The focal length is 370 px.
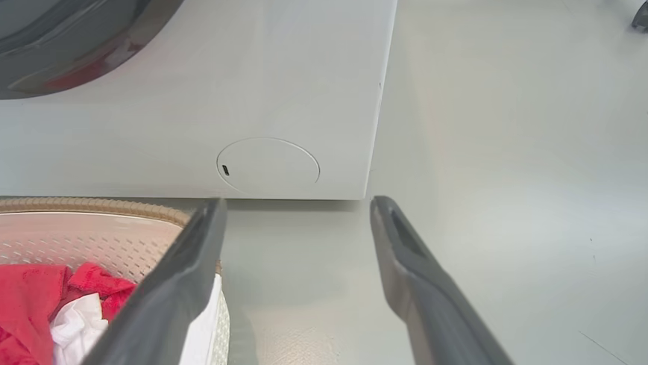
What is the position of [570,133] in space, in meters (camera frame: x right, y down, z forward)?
(0.366, -0.073, 0.557)

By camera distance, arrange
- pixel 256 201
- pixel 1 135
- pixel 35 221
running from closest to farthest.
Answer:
pixel 35 221 → pixel 1 135 → pixel 256 201

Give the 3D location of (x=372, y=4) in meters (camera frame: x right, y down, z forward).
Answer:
(0.033, -0.122, 0.259)

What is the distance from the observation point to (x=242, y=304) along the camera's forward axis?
40.2 centimetres

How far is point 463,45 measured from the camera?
71.1 centimetres

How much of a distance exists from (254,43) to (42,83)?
0.538 ft

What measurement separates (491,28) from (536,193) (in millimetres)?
412

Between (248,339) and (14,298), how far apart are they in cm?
21.3

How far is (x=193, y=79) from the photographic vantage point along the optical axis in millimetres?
306

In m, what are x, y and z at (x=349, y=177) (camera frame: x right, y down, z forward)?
(0.027, -0.006, 0.411)

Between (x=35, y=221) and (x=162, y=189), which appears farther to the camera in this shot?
(x=162, y=189)

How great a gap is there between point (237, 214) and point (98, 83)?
0.225 m

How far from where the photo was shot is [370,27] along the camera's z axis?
0.272 meters

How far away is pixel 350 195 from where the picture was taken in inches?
17.24

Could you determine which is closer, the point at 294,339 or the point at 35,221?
the point at 35,221

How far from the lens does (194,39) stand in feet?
0.914

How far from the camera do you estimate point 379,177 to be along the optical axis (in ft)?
1.679

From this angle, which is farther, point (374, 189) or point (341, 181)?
point (374, 189)

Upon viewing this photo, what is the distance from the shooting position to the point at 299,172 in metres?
0.401

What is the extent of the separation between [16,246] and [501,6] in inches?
36.35

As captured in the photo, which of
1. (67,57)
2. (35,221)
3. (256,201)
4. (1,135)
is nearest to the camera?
(67,57)

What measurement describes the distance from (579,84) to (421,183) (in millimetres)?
362

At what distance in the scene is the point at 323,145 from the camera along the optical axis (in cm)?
36.8
